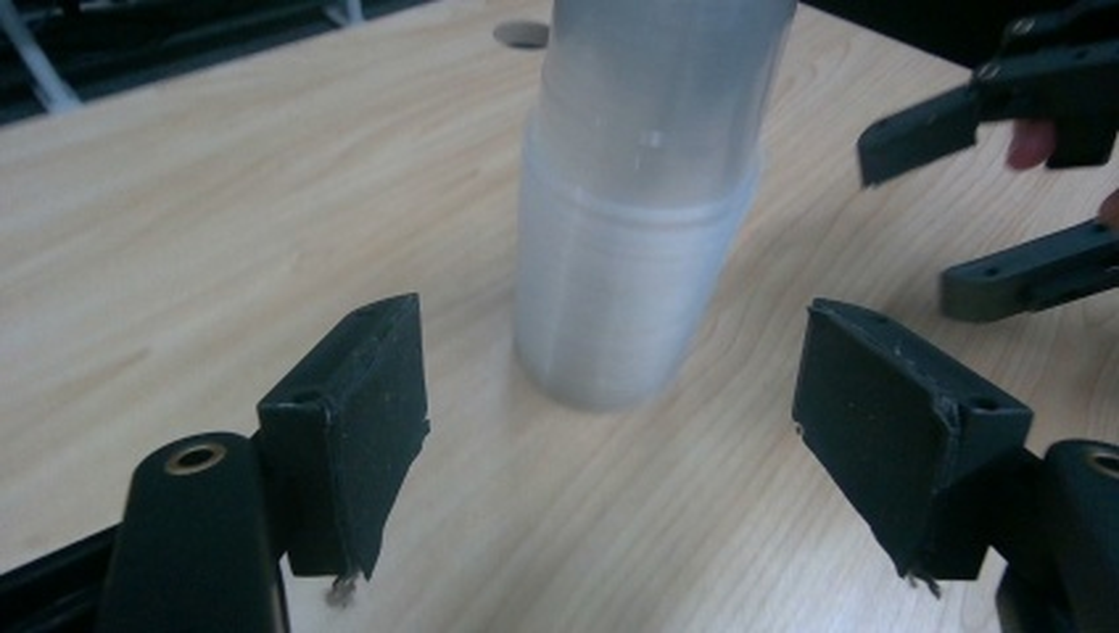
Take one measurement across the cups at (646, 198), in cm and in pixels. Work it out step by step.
True span ≈ 6.5 cm
Endpoints: (522, 180), (744, 213)
Apparent span = √((744 - 522)² + (213 - 180)²) = 224 px
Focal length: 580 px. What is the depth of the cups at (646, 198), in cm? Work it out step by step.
Depth = focal length × true span / apparent span = 580 × 6.5 / 224 = 16.8 cm
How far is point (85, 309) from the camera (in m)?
0.235
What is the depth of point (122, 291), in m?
0.242
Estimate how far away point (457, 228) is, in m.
0.286
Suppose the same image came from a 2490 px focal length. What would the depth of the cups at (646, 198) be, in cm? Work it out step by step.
Depth = focal length × true span / apparent span = 2490 × 6.5 / 224 = 72.3 cm
